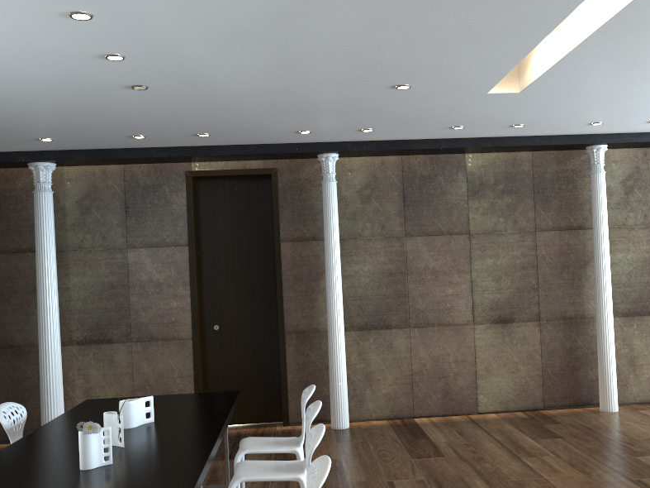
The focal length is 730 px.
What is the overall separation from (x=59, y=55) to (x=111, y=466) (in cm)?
243

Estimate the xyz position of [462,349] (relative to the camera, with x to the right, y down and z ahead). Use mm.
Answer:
(1521, 1168, 8032)

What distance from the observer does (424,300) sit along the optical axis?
8.03 meters

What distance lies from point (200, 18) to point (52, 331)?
468cm

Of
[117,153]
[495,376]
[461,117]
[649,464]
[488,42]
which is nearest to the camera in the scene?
[488,42]

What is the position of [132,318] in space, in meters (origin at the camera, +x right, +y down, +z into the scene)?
(-2.05, 0.79, 7.90)

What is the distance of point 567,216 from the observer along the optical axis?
8143 mm

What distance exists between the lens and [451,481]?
18.1 feet

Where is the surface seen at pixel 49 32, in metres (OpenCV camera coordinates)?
(-1.49, -1.14, 4.07)

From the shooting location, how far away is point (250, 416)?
26.7 feet

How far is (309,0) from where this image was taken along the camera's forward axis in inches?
147

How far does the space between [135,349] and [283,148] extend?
8.74 feet

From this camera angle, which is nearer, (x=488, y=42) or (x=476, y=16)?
(x=476, y=16)

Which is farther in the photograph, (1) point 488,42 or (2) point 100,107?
(2) point 100,107

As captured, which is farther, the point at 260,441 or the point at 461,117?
the point at 461,117

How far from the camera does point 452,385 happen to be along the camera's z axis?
8008 mm

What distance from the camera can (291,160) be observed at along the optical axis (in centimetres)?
804

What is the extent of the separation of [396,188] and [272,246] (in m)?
1.53

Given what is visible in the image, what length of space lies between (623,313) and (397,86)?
435 cm

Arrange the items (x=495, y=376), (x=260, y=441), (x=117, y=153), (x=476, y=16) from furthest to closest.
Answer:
1. (x=495, y=376)
2. (x=117, y=153)
3. (x=260, y=441)
4. (x=476, y=16)

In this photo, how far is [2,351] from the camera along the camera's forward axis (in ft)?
25.7

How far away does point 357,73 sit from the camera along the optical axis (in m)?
5.08

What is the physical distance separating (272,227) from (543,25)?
4.57 m
